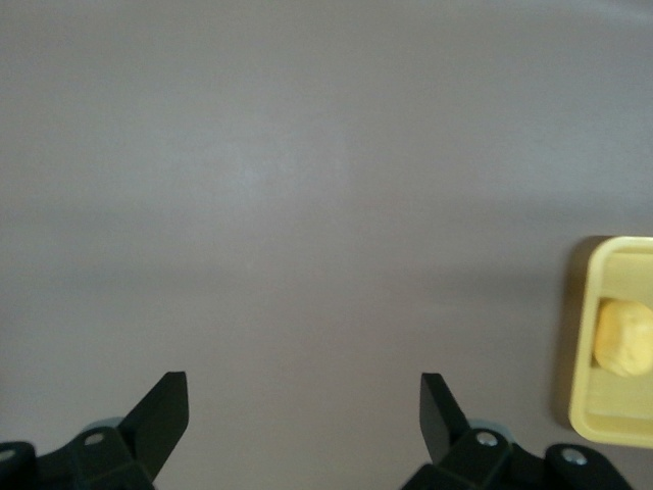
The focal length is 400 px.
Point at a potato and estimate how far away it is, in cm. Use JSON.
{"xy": [624, 338], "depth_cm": 45.7}
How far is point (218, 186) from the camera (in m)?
0.55
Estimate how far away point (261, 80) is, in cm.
52.3
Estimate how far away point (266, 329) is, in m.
0.57
